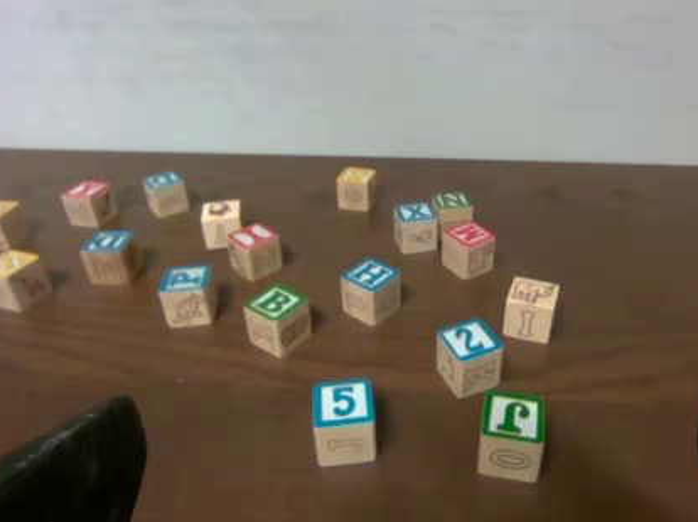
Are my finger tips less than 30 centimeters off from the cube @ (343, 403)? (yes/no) yes
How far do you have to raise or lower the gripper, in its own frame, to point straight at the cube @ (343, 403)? 11.7 centimeters down
